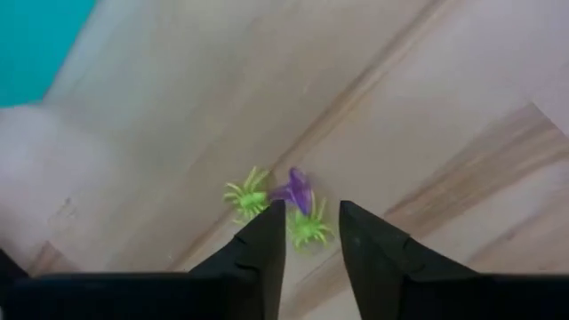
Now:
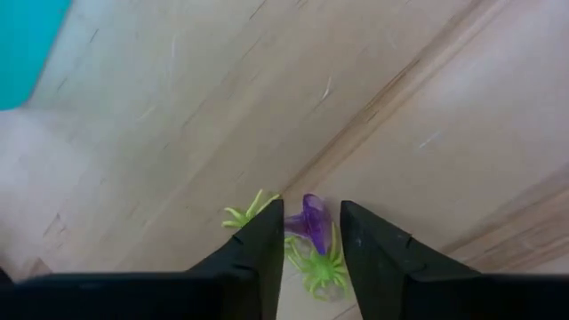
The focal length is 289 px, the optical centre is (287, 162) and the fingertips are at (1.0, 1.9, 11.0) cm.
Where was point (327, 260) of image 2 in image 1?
[309, 220]
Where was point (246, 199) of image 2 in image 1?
[242, 174]
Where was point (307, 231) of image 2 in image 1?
[292, 197]
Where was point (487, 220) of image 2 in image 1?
[425, 183]
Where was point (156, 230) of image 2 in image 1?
[162, 208]
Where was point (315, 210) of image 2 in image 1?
[299, 182]
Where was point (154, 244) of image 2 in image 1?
[160, 221]
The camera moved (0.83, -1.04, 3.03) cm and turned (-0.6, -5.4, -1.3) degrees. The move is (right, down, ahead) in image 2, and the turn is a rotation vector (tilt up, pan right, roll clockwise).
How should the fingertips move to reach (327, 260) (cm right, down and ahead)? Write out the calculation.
In image 1: (309, 220)
Lens distortion: small
Without the rotation = (309, 220) rotated by (0.6, 5.4, 1.3) degrees = (335, 218)
Shift in y = 218 − 260 = -42 px
Pixels from centre = 218 − 162 = 56 px
Depth = (focal length × move down − pixels from centre × move ahead) ÷ shift = (289 × (-1.04) − 56 × 3.03) ÷ (-42) = (-300.56 − 169.68) ÷ (-42) = -470.24 ÷ (-42) = 11.2 cm
Right of the camera = (x − centre x) × depth ÷ focal length = (327 − 287) × 11.2 ÷ 289 = 1.6 cm
Down from the camera = (y − centre y) × depth ÷ focal length = (260 − 162) × 11.2 ÷ 289 = 3.8 cm
From the fingertips = (right, down, depth) − fingertips = (1.6, 3.8, 11.2) − (1.0, 1.9, 11.0) = (0.6, 1.9, 0.2) cm
Would closing now pinch that exact spot? no
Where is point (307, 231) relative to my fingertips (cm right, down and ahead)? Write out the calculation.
In image 1: (292, 197)
Lens distortion: small
Without the rotation = (292, 197) rotated by (0.6, 5.4, 1.3) degrees = (319, 195)
Shift in y = 195 − 231 = -36 px
Pixels from centre = 195 − 162 = 33 px
Depth = (focal length × move down − pixels from centre × move ahead) ÷ shift = (289 × (-1.04) − 33 × 3.03) ÷ (-36) = (-300.56 − 99.99) ÷ (-36) = -400.55 ÷ (-36) = 11.1 cm
Right of the camera = (x − centre x) × depth ÷ focal length = (307 − 287) × 11.1 ÷ 289 = 0.8 cm
Down from the camera = (y − centre y) × depth ÷ focal length = (231 − 162) × 11.1 ÷ 289 = 2.7 cm
From the fingertips = (right, down, depth) − fingertips = (0.8, 2.7, 11.1) − (1.0, 1.9, 11.0) = (-0.2, 0.8, 0.1) cm
Would closing now pinch that exact spot? yes
